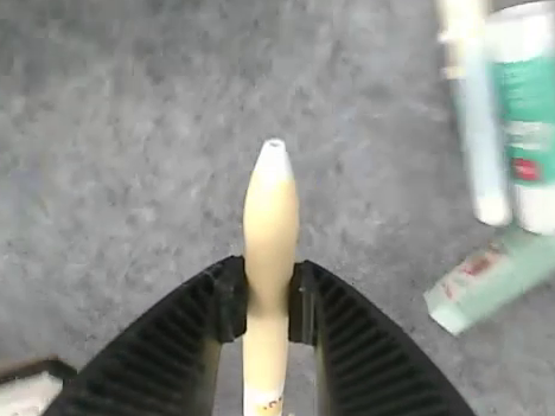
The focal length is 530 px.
the green-and-white tube seen at (533,108) camera range - 18 cm
the cream pen seen at (270,212) range from camera - 12 cm
which nearer pixel (131,144) or the white pen seen at (465,48) - The white pen seen at (465,48)
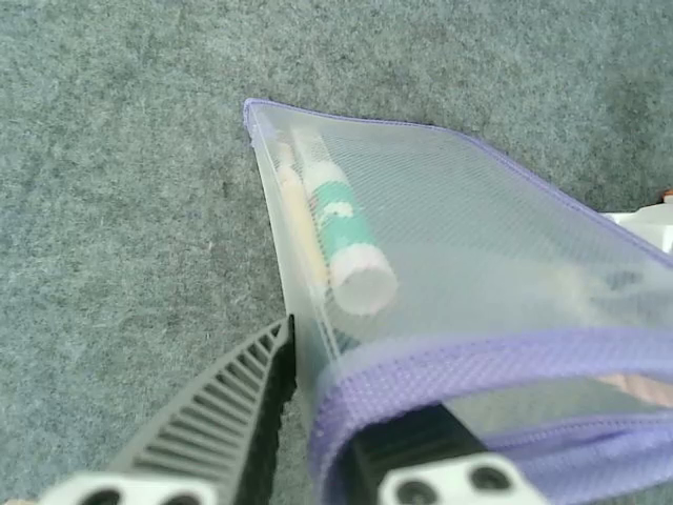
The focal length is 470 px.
pixel (142,213) camera range - 25 cm
pixel (614,62) range from camera - 35 cm
which nearer pixel (561,42) or pixel (339,80) - Pixel (339,80)
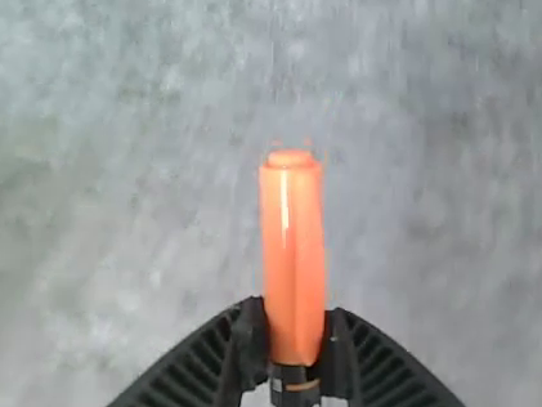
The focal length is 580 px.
the orange-capped pen seen at (292,242) camera range - 12 cm
pixel (308,184) range from camera - 12 cm
which nearer pixel (98,282) or pixel (298,371) - Pixel (298,371)
